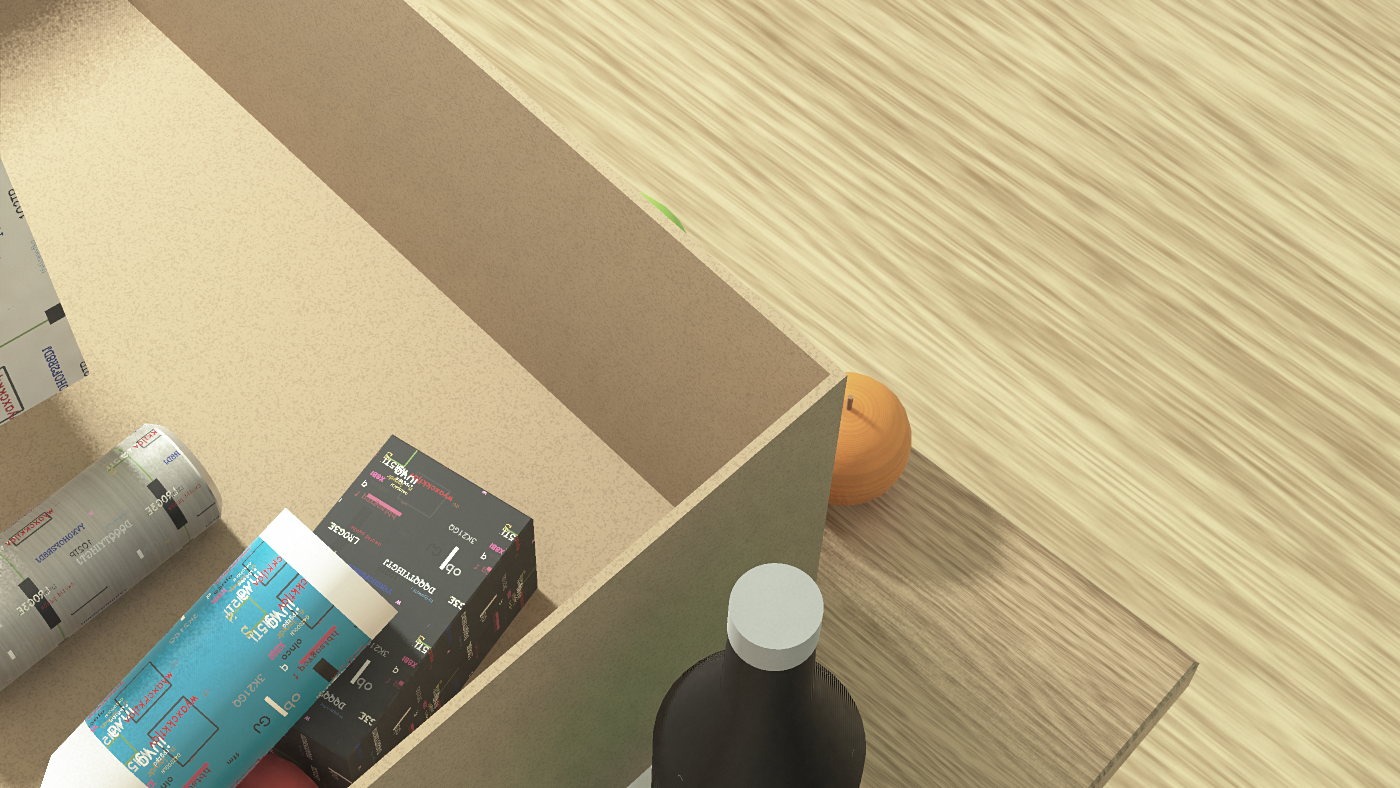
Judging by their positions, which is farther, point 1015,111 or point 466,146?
point 1015,111

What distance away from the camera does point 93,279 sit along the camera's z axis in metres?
1.21

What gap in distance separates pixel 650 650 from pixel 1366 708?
1284 millimetres

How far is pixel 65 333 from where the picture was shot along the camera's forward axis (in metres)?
1.05

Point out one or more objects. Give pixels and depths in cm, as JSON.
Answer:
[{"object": "box", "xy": [438, 595], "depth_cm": 106.1}]

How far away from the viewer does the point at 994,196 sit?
7.794ft

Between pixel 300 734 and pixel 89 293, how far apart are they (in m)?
0.28

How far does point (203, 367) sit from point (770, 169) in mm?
1244

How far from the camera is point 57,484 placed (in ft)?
3.80

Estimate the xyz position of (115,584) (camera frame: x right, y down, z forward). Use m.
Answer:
(-0.251, 0.082, 1.101)

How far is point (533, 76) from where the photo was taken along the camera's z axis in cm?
242.9

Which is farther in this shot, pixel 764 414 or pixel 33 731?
pixel 33 731

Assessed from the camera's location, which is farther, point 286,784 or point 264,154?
point 264,154

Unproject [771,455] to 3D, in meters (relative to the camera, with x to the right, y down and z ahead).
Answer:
(0.026, 0.023, 0.944)

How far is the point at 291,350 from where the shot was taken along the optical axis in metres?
1.20

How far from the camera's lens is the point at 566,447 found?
1.18 metres

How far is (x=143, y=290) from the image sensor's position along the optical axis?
1.21 meters

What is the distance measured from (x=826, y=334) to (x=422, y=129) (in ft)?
4.00
